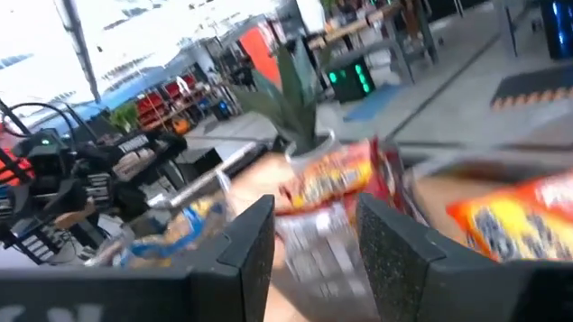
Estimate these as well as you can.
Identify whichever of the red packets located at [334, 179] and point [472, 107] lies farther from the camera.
Point [472, 107].
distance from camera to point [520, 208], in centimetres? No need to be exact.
19 centimetres.
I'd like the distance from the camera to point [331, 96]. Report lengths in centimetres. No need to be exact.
471 centimetres.
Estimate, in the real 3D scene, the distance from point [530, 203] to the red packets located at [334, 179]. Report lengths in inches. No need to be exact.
6 inches.
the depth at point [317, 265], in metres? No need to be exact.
0.25 metres.
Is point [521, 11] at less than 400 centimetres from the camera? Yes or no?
Yes.
